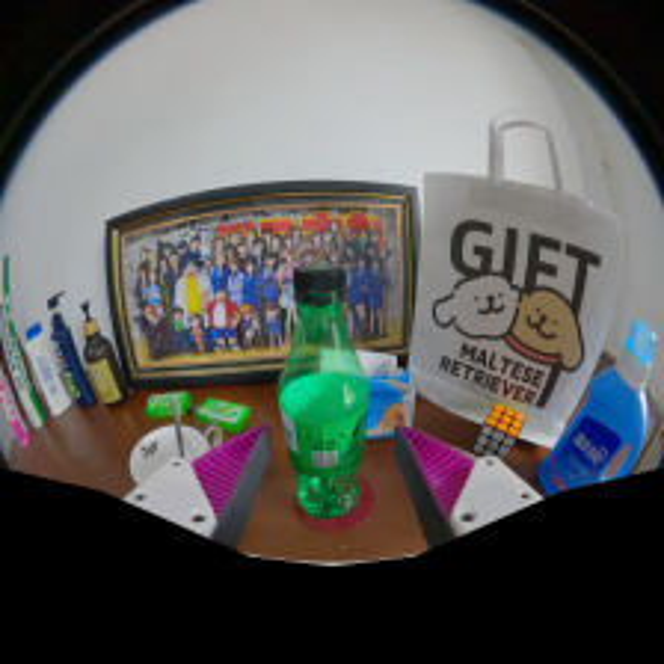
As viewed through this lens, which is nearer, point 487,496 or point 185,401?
point 487,496

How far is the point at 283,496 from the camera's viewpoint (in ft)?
0.82

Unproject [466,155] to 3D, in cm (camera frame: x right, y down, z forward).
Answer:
(33.2, -43.4, 46.2)

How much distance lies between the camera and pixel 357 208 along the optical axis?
1.430ft

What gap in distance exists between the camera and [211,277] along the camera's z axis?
0.41 m

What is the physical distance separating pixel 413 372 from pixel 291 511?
0.29 meters

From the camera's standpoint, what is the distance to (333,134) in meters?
0.41

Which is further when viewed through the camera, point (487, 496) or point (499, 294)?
point (499, 294)

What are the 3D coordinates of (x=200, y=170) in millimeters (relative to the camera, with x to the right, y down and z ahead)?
(-256, -311, 380)

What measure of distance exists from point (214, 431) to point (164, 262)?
0.33 m

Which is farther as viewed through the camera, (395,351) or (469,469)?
(395,351)

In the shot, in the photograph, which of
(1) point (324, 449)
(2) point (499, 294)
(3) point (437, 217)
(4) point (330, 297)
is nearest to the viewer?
(4) point (330, 297)

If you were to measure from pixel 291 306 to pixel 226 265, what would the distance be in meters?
0.14

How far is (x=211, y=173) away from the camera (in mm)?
389

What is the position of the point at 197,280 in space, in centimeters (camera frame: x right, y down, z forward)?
(-23.9, -9.0, 40.8)

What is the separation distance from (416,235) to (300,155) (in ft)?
0.89

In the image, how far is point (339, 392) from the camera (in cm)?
15.3

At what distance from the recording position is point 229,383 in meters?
0.46

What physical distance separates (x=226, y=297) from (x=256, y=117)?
372 mm

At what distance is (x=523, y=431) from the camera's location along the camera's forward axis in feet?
0.92

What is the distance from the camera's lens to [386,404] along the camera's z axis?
0.33 m

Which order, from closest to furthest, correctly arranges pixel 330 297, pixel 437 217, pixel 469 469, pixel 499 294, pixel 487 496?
pixel 487 496 < pixel 469 469 < pixel 330 297 < pixel 499 294 < pixel 437 217

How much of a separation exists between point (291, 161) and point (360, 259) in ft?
0.78
